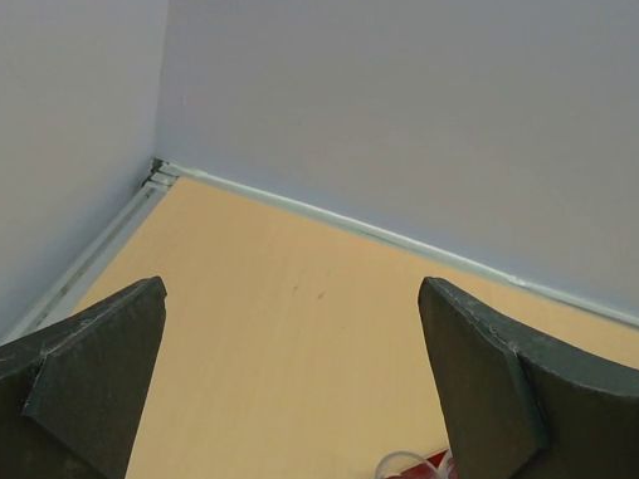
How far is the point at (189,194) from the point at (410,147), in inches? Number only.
13
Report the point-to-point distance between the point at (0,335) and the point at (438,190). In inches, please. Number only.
23
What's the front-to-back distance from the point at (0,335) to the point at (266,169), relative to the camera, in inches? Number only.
11
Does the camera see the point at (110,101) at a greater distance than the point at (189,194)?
no
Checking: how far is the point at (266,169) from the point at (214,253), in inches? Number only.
7
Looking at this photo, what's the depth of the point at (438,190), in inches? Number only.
29
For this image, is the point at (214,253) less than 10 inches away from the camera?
no
